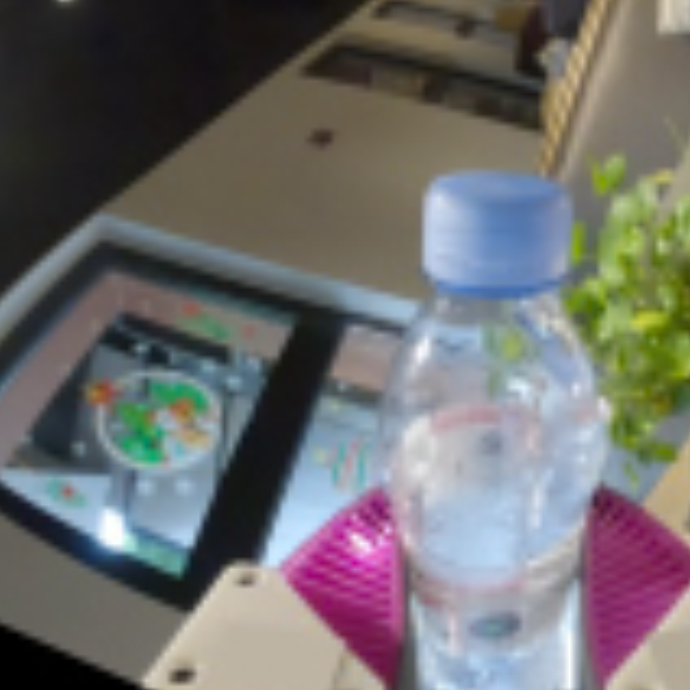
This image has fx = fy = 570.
- What distance separates the small green potted plant at (660, 276) from the camera? Answer in m. Answer in JSON.
- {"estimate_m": 0.42}
- In this picture, how far from the camera is point (146, 348)? Answer in m. Answer in JSON.
- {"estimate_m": 1.76}
- Need depth of point (296, 87) from the camera. Answer in m. Answer in JSON.
- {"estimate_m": 3.37}
- Tell me which of point (660, 74) and point (29, 387) is more distant from the lens. Answer in JSON.
- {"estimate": "point (29, 387)"}
